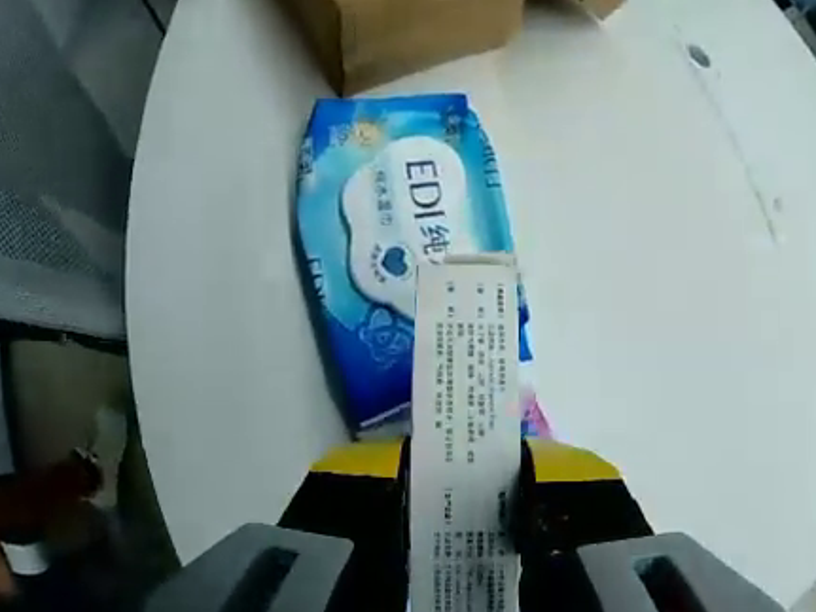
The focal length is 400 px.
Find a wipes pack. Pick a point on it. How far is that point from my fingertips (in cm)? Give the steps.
Where the fingertips would meet: pixel (496, 414), depth ≈ 12.8 cm
Wipes pack: pixel (400, 190), depth ≈ 21.7 cm
Forward = object depth - fingertip depth = 21.7 - 12.8 = 8.9 cm
Right of the fingertips ≈ -4.6 cm
Down from the fingertips ≈ -8.9 cm
Total distance = √(forward² + right² + down²) = √(8.9² + (-4.6)² + (-8.9)²) = 13.4 cm
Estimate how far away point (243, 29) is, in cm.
27.7
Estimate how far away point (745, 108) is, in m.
0.391
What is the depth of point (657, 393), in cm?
24.8
